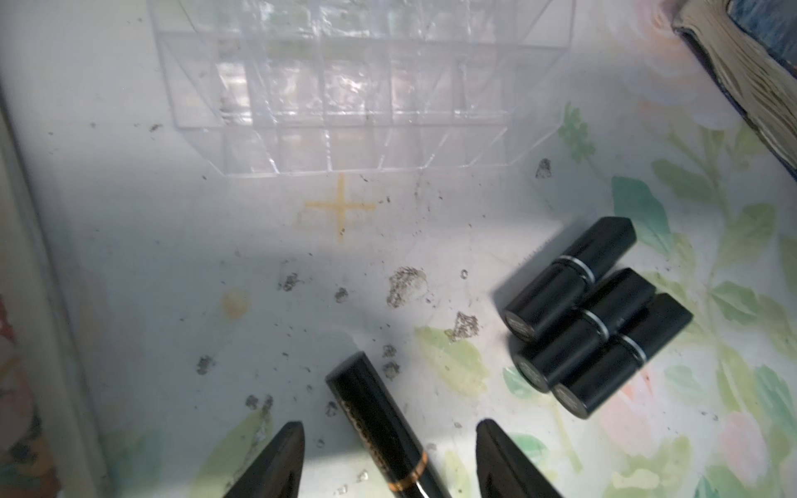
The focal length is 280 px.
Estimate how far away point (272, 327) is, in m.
0.123
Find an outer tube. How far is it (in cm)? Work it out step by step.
Location: (358, 388)
Opposite edges: (366, 447), (407, 423)
Apparent size = sqrt((407 - 366)**2 + (447 - 423)**2) = 48 px
Actual size ~ 1.8 cm
Depth = focal length * actual size / apparent size = 280 * 1.8 / 48 = 10.5 cm
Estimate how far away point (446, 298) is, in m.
0.137
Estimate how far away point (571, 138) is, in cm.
15.8
